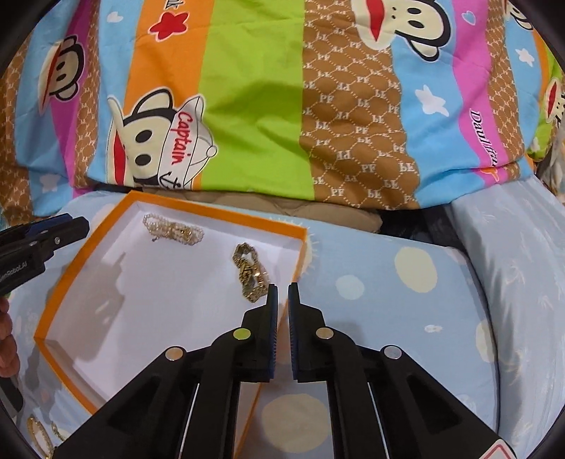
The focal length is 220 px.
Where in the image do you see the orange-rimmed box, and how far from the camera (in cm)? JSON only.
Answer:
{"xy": [212, 212], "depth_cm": 19.8}

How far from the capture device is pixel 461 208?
0.206 m

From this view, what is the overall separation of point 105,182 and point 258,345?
405 millimetres

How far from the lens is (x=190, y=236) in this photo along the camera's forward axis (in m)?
0.197

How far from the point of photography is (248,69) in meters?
0.228

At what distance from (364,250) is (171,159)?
0.924ft

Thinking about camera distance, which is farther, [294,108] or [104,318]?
[294,108]

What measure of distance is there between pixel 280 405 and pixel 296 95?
0.324m

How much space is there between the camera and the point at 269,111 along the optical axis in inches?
10.27

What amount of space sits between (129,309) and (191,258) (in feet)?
0.257

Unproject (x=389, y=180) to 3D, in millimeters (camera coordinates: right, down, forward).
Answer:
(124, -67, 229)

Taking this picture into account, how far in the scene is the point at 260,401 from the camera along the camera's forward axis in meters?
0.116

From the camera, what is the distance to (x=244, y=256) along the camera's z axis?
18.7 cm

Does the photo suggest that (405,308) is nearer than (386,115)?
Yes

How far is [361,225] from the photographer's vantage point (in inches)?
11.43

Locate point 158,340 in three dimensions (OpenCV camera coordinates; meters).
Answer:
(-0.099, 0.081, 0.138)

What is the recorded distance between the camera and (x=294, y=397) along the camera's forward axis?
119mm

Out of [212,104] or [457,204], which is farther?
[212,104]
